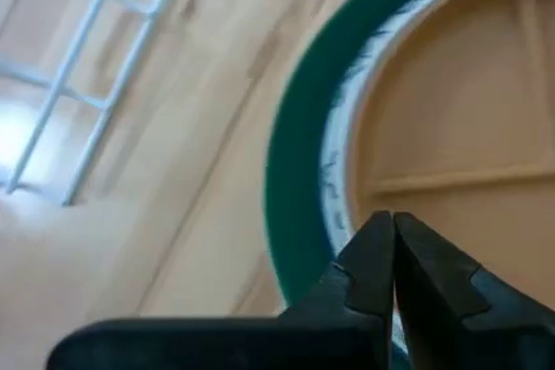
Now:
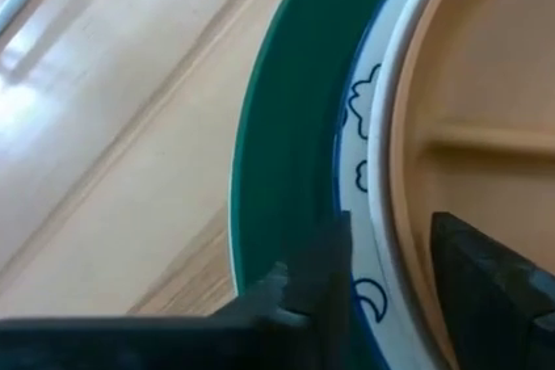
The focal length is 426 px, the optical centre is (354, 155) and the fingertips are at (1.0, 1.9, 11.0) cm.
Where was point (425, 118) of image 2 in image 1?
[368, 180]
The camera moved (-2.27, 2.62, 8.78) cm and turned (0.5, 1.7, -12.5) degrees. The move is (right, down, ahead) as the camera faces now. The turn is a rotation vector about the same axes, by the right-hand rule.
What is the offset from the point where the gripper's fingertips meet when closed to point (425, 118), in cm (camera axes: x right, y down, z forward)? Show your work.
Same point in image 1: (368, 180)
Lens distortion: small
Without the rotation = (368, 180) rotated by (-0.5, -1.7, 12.5) degrees = (349, 185)
Shift in x = 349 - 425 = -76 px
Pixels from centre = 349 - 354 = -5 px
Depth = (focal length · move right - pixels from centre · move ahead) / shift = (426 · (-2.27) - (-5) · 8.78) / (-76) = (-967.02 - (-43.9)) / (-76) = -923.12 / (-76) = 12.1 cm
Right of the camera = (x - centre x) · depth / focal length = (425 - 354) · 12.1 / 426 = 2.0 cm
Down from the camera = (y - centre y) · depth / focal length = (118 - 155) · 12.1 / 426 = -1.1 cm
From the fingertips = (right, down, depth) - fingertips = (2.0, -1.1, 12.1) - (1.0, 1.9, 11.0) = (1.0, -3.0, 1.1) cm
Between the fingers? no
